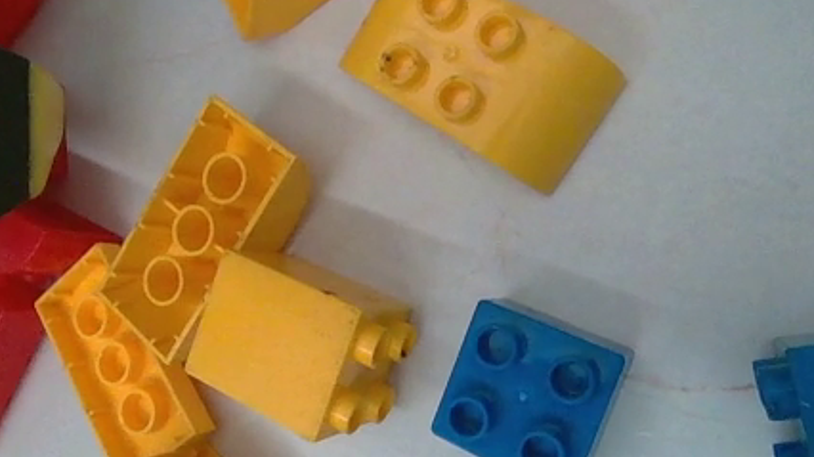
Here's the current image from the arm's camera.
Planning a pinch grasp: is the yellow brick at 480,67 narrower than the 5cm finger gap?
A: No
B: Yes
B
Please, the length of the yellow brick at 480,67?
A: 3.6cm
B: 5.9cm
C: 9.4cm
B
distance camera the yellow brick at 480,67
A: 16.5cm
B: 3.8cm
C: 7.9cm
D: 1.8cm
A
